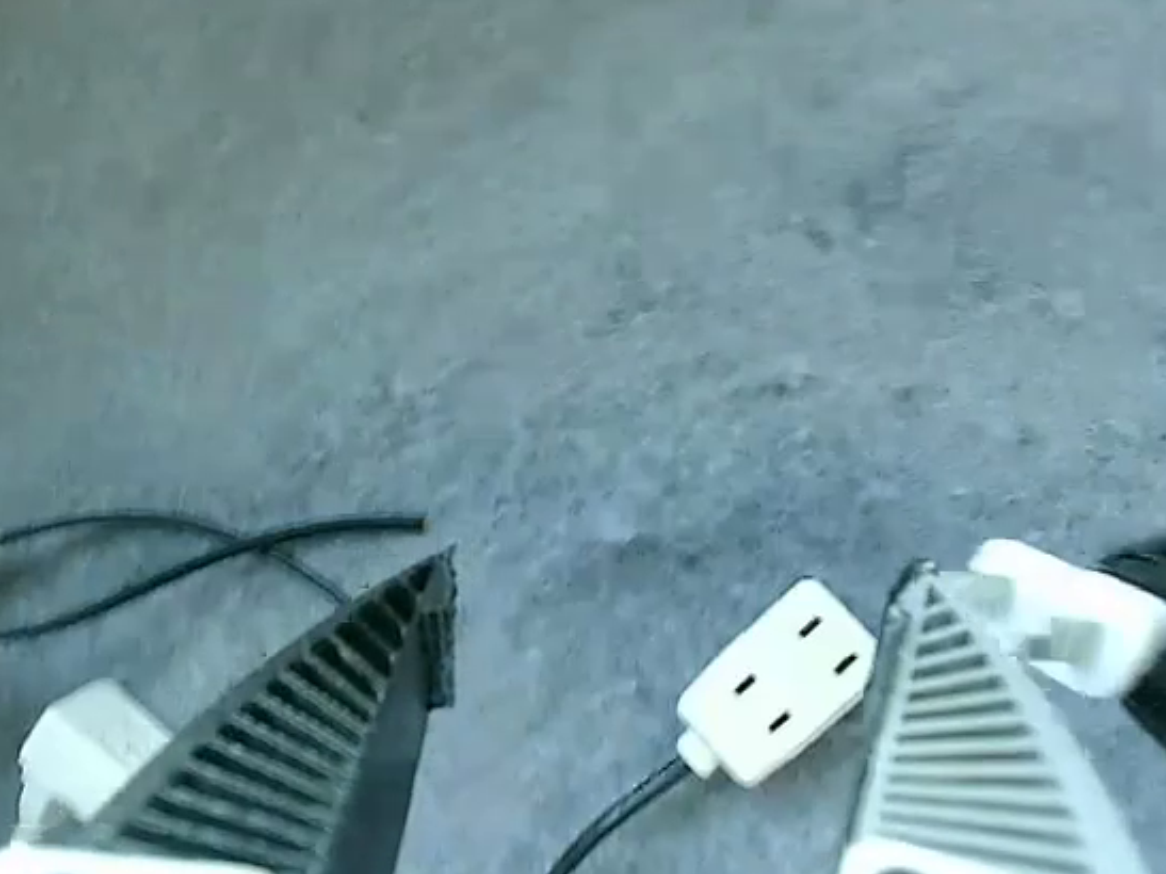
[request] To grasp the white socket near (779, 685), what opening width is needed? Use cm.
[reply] 3.1 centimetres
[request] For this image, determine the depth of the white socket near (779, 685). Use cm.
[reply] 23.9 centimetres
